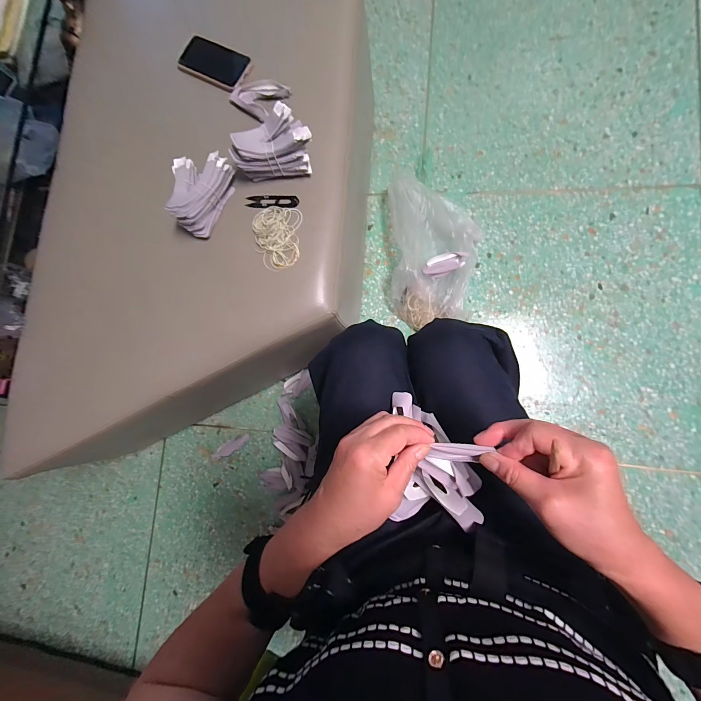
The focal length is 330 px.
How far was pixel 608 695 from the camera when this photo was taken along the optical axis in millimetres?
200

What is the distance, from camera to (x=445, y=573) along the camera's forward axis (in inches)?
13.23

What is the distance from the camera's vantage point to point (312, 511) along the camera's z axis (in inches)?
10.90

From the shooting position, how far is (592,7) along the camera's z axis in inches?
37.29

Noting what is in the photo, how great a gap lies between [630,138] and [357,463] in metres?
1.188

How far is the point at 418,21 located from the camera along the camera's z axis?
3.394 feet

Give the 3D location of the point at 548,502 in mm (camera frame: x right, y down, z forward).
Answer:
(140, 108, 232)

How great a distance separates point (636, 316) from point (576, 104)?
0.622 metres

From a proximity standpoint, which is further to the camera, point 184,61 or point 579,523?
point 184,61

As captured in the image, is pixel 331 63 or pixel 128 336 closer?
pixel 331 63

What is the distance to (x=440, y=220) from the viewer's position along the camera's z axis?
85.5 cm

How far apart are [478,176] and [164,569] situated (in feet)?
4.637

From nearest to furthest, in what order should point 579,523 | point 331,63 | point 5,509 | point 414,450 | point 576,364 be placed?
1. point 579,523
2. point 414,450
3. point 331,63
4. point 576,364
5. point 5,509

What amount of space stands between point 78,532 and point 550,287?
151.1 cm

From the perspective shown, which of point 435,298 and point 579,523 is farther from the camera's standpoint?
point 435,298

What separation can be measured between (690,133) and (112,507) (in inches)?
75.30

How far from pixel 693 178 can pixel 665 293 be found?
1.058 feet

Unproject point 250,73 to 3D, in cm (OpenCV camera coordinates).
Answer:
(-19.6, -54.3, 64.1)

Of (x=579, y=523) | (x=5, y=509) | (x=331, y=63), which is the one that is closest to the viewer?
(x=579, y=523)

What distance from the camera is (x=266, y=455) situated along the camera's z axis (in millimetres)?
925

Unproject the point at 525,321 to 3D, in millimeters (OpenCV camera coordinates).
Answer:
(463, -77, 867)

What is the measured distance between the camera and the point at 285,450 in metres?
0.886

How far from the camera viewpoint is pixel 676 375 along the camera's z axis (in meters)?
0.813
